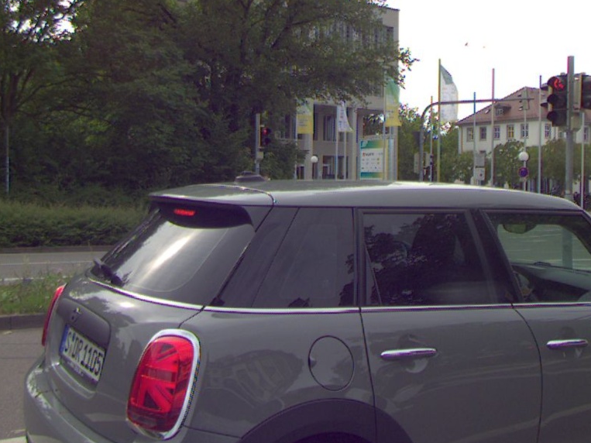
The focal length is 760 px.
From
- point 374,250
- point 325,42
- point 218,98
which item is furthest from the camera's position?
point 325,42

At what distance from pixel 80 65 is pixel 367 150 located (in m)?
34.8

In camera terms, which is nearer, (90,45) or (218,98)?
(90,45)

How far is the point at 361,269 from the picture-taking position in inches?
152

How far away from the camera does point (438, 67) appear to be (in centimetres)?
5113

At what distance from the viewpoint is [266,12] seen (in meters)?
37.9

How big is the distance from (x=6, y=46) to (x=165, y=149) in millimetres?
6881

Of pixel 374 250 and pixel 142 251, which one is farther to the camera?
pixel 374 250

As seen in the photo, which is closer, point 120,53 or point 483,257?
point 483,257

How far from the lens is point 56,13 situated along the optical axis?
2779 cm

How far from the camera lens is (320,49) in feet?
132

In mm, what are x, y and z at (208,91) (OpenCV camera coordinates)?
(-3993, -5741, 34591)

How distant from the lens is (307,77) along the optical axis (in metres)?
34.1

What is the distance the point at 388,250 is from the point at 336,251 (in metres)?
0.26

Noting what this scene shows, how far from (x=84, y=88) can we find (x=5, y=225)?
1128 cm

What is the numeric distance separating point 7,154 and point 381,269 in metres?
22.8

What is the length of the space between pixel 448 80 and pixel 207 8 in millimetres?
24143

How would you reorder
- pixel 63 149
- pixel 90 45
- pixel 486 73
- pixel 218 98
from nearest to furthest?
1. pixel 63 149
2. pixel 90 45
3. pixel 218 98
4. pixel 486 73

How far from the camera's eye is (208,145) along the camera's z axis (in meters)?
29.5

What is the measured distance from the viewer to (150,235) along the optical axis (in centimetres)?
346

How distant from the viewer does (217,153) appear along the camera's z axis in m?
29.3

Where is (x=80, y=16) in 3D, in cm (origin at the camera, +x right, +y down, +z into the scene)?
(-907, -827, 3130)

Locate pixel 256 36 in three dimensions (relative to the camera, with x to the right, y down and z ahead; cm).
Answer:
(-209, -945, 3987)
